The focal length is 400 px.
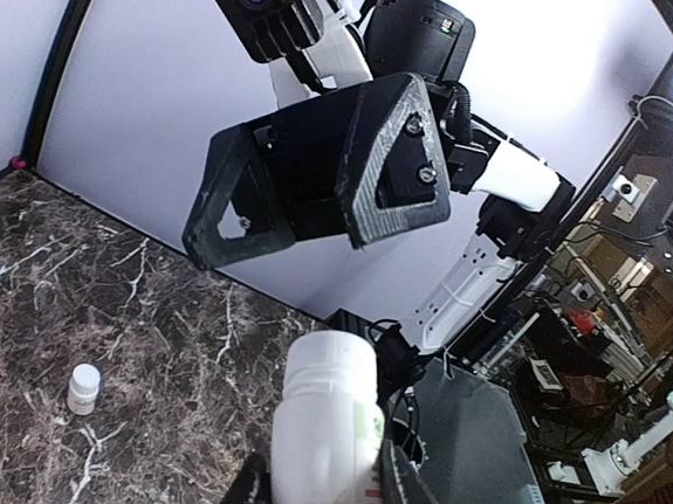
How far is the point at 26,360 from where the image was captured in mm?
350

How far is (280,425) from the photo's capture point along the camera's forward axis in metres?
0.09

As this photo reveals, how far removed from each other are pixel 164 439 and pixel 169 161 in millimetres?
479

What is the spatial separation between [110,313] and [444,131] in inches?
18.64

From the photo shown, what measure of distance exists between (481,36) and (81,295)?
2.428 feet

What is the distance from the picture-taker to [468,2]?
0.55 metres

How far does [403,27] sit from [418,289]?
68.7 centimetres

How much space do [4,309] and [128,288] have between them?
19.6 centimetres

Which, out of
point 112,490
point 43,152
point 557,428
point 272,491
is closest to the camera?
point 272,491

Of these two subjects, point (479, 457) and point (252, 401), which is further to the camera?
point (479, 457)

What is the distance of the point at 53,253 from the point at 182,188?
0.27 meters

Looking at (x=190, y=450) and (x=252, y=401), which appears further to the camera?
(x=252, y=401)

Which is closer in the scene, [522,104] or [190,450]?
[190,450]

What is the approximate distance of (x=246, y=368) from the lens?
562 millimetres

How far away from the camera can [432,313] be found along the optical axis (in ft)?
1.83

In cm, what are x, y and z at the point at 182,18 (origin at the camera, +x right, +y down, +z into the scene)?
(-25.1, -38.8, 55.2)

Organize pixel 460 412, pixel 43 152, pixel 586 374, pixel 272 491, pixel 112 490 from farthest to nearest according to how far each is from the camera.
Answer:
pixel 586 374 > pixel 460 412 > pixel 43 152 > pixel 112 490 > pixel 272 491

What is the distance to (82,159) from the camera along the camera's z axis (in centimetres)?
65.0

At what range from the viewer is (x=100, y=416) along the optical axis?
36.4 cm

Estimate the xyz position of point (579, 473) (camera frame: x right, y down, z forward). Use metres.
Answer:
(0.645, 0.573, 0.810)

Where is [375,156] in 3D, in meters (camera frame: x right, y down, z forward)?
(0.012, -0.031, 0.126)

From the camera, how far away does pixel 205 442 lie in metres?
0.42

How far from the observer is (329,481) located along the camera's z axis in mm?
76
